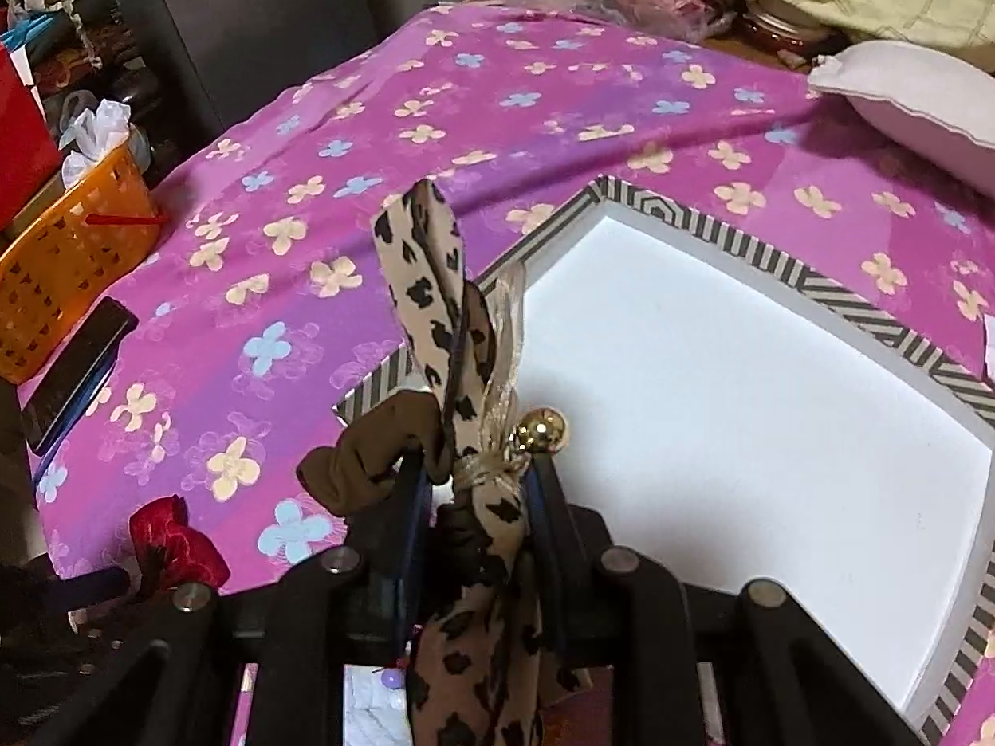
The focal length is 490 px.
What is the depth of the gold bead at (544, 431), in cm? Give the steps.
Actual size ≈ 1.4 cm
Edge pixels: (512, 431), (567, 431)
Size in the image = 567 − 512 = 55 px
Depth = focal length × actual size / size in the image = 490 × 1.4 / 55 = 12.5 cm
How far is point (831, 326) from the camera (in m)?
0.233
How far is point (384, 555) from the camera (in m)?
0.082
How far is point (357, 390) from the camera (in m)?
0.236
